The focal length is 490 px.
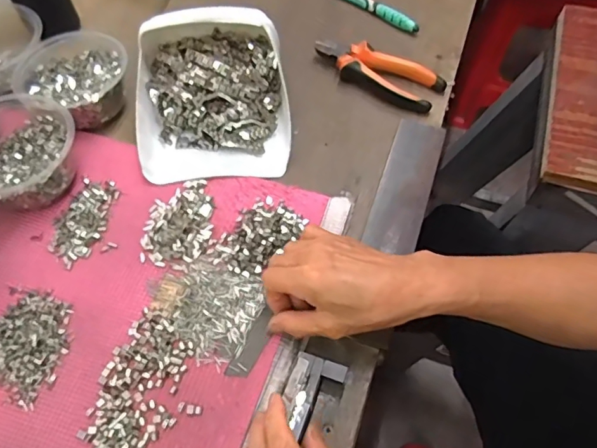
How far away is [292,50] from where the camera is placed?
585 mm

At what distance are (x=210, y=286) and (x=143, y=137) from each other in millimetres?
179

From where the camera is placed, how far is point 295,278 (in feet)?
1.177

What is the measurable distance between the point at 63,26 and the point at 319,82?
1.058 ft

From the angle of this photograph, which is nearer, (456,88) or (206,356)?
(206,356)

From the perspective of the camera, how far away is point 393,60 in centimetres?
55.7

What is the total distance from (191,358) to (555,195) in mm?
440

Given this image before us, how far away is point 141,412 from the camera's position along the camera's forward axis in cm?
37.6

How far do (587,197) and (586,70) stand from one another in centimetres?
17.3

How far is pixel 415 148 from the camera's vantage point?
507 mm

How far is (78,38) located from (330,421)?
0.472m

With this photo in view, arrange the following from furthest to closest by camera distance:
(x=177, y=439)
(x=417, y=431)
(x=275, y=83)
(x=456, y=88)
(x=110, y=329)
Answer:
(x=456, y=88), (x=417, y=431), (x=275, y=83), (x=110, y=329), (x=177, y=439)

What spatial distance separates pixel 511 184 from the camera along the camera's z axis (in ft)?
4.275

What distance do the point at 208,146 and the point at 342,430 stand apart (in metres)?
0.300

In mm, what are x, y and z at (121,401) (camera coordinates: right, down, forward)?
(-137, 138, 380)

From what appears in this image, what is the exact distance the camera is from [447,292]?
1.157ft

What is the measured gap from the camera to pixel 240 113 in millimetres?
507

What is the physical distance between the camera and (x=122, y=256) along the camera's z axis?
1.473ft

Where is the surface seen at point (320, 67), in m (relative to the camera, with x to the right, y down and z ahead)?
(0.025, -0.183, 0.577)

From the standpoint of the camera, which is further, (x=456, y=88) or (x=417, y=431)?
(x=456, y=88)

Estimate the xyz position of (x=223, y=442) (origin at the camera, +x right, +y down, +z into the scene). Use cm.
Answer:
(-5.6, 16.3, 36.8)

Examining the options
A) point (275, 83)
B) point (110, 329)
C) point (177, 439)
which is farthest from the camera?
point (275, 83)

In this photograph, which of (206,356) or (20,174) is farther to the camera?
(20,174)
